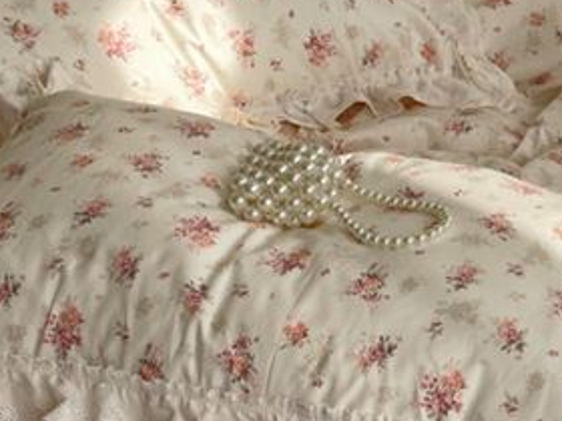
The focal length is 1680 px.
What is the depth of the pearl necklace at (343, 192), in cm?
124.5
